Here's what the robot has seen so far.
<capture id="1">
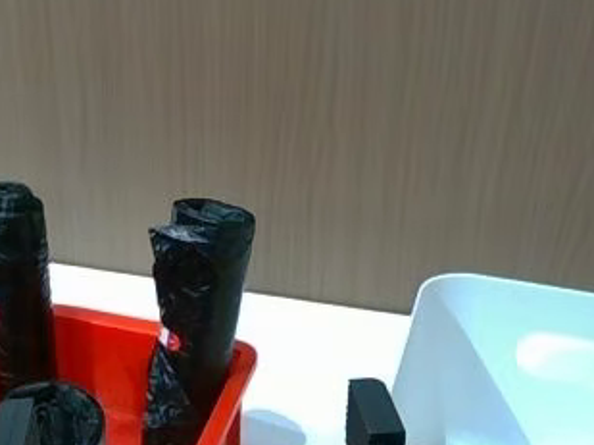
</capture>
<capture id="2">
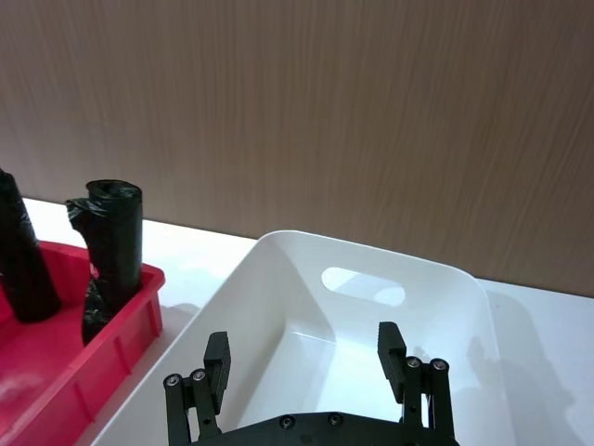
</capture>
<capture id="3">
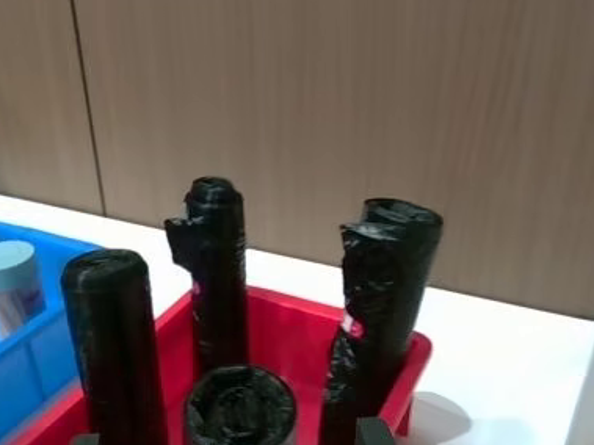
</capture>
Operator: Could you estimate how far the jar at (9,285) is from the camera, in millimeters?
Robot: 465 mm from the camera.
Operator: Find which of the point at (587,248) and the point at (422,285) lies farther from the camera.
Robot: The farther one is the point at (587,248).
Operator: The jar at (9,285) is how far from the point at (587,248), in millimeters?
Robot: approx 470 mm
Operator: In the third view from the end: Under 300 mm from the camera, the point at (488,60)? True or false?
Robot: False.
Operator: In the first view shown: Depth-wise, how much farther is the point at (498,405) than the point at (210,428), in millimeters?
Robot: The point at (498,405) sits 93 mm further back.
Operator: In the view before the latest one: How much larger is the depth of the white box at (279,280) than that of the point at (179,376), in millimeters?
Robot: Estimated 223 mm.
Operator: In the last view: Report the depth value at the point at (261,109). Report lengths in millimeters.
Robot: Approximately 602 mm.
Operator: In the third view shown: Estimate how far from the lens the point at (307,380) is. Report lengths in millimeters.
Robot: Depth: 460 mm.
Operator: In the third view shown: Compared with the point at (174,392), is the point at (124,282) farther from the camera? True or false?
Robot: False.
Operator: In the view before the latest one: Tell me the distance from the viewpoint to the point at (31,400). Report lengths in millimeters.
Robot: The point at (31,400) sits about 306 mm away.
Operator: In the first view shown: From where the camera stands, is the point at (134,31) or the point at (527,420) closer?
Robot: The point at (527,420) is nearer.
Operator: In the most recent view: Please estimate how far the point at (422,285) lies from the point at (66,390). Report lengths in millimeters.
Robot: Best guess: 280 mm.
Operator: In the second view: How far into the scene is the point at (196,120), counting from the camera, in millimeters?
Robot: That's 469 mm.
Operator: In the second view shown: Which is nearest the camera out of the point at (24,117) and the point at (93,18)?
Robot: The point at (93,18) is nearer.
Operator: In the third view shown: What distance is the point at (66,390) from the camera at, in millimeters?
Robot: Its depth is about 453 mm.
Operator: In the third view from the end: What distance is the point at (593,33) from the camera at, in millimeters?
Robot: 536 mm from the camera.
